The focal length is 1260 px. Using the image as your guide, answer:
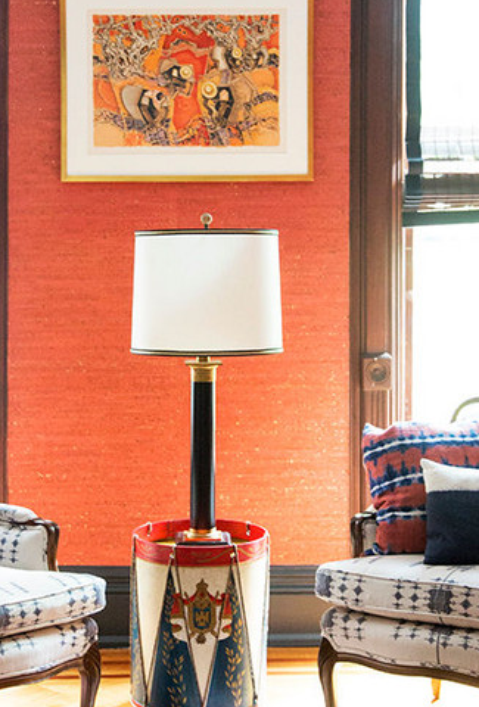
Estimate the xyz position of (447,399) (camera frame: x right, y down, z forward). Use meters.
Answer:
(0.76, 0.17, 4.61)

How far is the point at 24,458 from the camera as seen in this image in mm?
4384

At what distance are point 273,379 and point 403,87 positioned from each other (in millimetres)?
1121

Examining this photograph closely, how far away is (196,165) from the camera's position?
4.33 meters

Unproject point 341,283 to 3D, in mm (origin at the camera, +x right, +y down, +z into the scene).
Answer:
(354, -245, 4393)

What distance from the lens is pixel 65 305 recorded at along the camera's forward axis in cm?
435

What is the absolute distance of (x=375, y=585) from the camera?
3.41m

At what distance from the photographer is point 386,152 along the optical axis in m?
4.38

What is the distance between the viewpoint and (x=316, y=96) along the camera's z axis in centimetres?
434

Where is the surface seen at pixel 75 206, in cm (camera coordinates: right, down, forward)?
(-57, -51, 433)

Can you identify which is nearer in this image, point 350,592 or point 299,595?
point 350,592

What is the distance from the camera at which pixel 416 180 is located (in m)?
4.43

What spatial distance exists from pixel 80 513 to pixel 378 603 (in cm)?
137

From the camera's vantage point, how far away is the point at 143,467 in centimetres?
441

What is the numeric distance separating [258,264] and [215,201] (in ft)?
2.92

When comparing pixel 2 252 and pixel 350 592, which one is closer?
pixel 350 592

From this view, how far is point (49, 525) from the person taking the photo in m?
3.66

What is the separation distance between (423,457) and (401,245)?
1022 mm

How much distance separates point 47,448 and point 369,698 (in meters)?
1.37

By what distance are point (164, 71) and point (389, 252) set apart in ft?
3.30

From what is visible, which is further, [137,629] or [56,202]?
[56,202]
